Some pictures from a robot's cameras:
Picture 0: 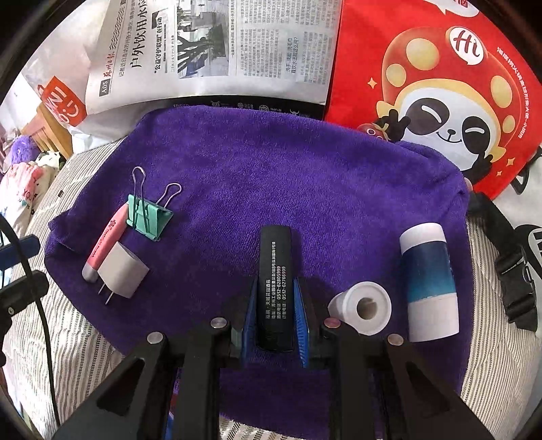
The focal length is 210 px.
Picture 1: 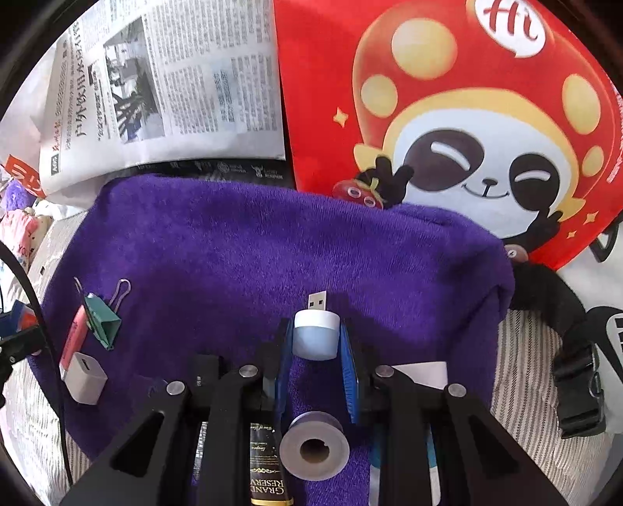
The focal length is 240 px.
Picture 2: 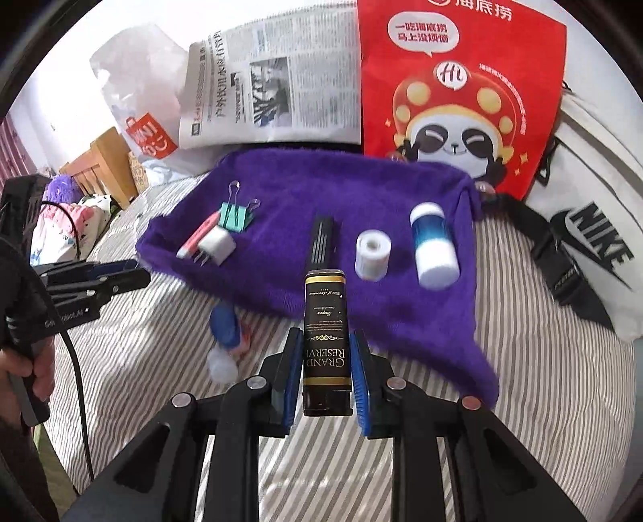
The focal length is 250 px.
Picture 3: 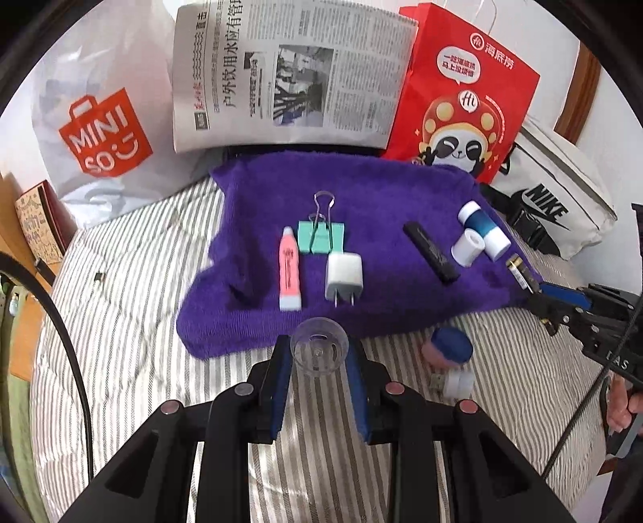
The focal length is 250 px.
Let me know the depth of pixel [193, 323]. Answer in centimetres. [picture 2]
21 centimetres.
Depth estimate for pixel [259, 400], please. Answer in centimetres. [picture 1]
7 centimetres.
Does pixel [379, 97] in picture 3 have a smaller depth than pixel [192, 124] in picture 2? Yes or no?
Yes.
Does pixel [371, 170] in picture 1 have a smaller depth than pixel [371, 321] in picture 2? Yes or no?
Yes.
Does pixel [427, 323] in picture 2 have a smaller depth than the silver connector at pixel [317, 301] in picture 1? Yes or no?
No.
